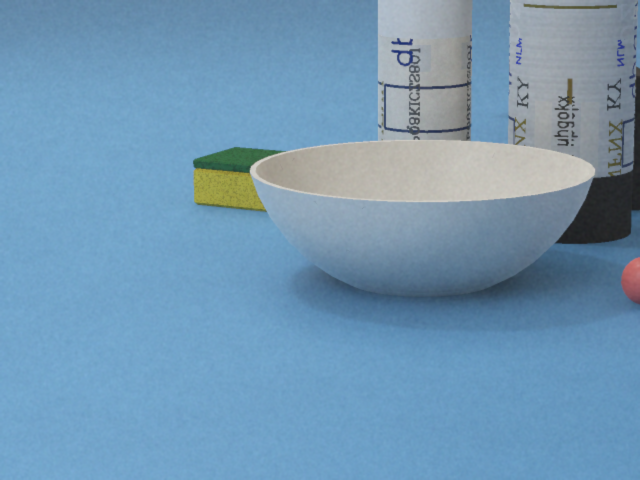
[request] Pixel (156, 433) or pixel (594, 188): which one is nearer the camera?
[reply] Pixel (156, 433)
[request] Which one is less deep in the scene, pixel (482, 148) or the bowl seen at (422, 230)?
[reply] The bowl seen at (422, 230)
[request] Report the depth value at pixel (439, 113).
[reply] 1.160 m
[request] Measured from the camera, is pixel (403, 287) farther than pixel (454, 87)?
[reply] No
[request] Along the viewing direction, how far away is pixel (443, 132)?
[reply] 1.163 m
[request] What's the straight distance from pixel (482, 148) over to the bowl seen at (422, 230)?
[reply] 0.174 m
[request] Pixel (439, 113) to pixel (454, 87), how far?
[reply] 0.019 m
